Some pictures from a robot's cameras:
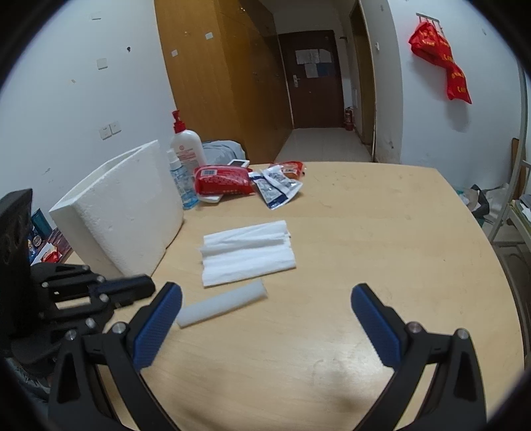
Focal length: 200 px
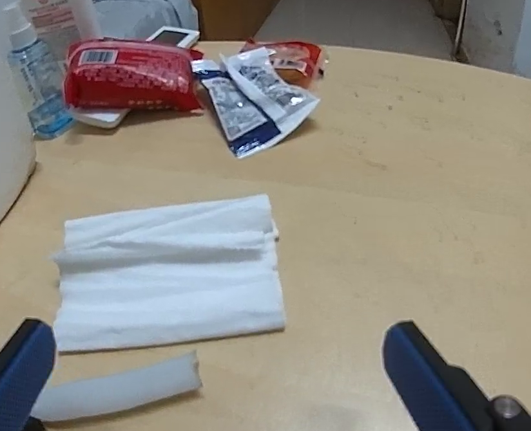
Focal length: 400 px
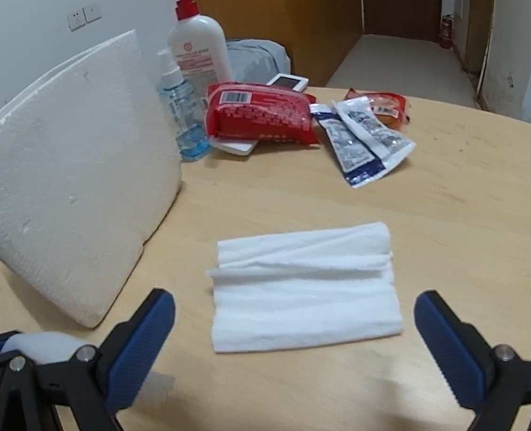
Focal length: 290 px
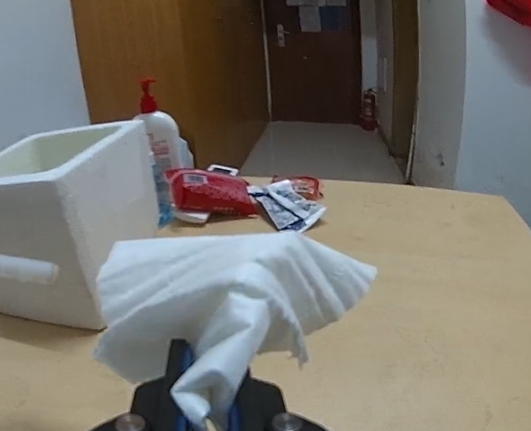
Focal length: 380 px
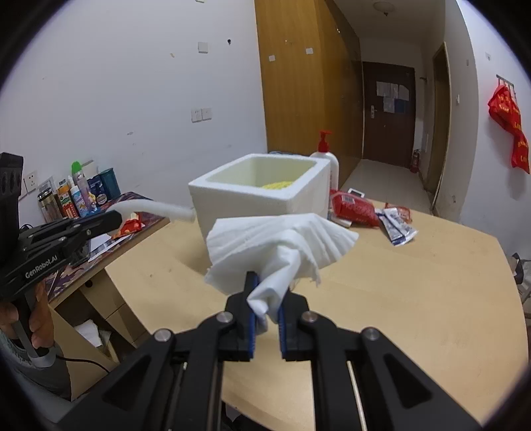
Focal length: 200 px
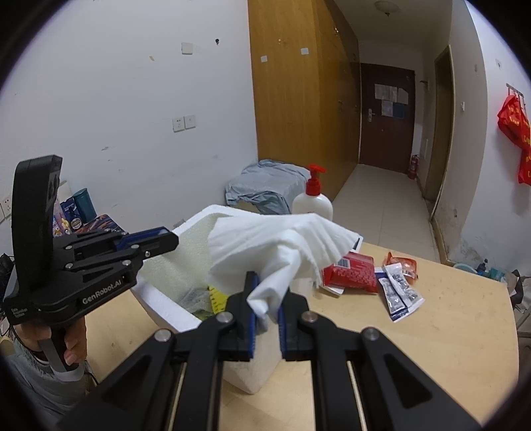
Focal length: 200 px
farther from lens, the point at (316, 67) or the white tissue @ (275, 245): the point at (316, 67)
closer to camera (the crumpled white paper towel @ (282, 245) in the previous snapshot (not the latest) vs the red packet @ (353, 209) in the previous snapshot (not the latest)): the crumpled white paper towel
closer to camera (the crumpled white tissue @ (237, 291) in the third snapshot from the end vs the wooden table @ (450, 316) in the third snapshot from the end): the crumpled white tissue
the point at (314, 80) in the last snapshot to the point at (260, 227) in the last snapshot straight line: 154.3 cm
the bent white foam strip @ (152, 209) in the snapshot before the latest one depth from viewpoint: 16.6 cm
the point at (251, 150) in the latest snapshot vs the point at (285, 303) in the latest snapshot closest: the point at (285, 303) in the latest snapshot
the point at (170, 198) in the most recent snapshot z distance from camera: 114.6 cm
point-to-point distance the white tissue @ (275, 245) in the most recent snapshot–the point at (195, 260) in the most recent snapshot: 20.9 cm
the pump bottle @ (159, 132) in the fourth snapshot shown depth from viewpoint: 52.6 cm
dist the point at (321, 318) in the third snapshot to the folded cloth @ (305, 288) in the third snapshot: 2.3 cm
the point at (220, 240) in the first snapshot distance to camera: 26.7 cm
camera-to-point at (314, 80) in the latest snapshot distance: 117.9 cm
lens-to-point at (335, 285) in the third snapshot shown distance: 17.4 cm
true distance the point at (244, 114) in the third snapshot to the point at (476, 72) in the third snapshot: 283.7 cm
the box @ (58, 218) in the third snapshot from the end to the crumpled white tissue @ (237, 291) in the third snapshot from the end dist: 22.4 cm
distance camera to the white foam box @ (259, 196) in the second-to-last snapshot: 22.7 cm
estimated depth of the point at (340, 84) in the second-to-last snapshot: 164.3 cm
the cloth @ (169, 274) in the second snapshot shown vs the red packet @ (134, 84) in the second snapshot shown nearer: the cloth
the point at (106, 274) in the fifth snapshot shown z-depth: 42.2 cm
